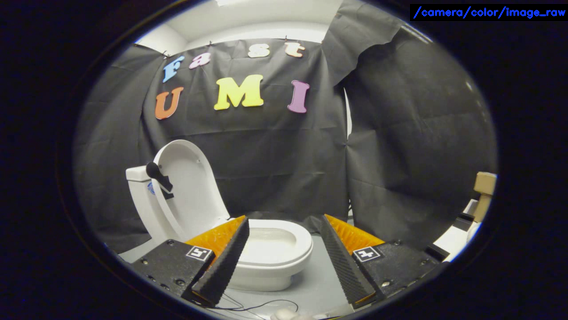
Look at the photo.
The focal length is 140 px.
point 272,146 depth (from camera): 1.033 metres
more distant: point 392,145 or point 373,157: point 373,157
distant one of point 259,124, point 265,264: point 259,124
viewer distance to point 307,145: 1.047 metres
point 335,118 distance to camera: 0.942 metres
